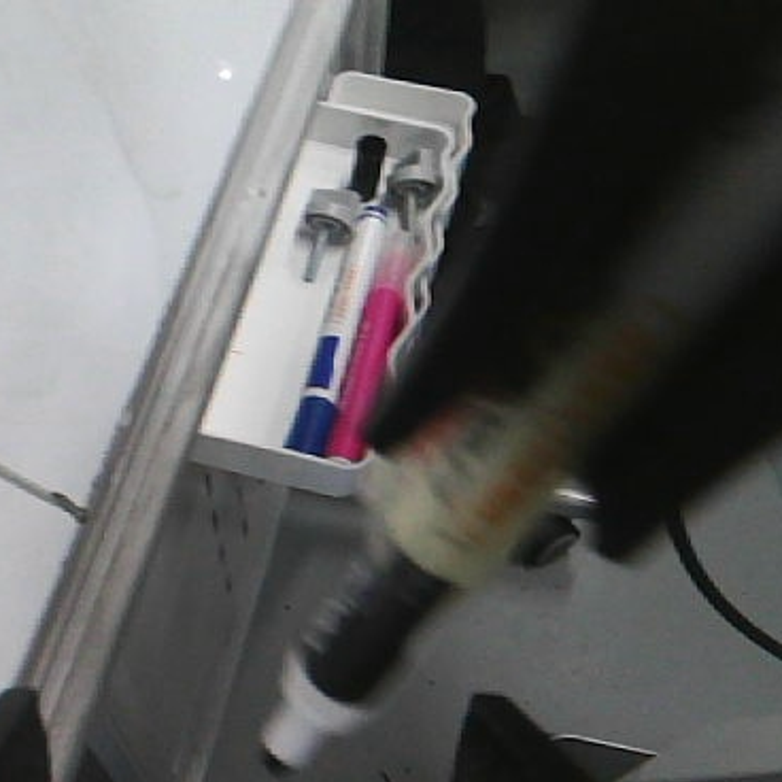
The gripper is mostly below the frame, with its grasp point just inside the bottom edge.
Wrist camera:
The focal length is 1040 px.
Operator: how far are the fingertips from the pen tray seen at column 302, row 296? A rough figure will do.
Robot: 37 centimeters.
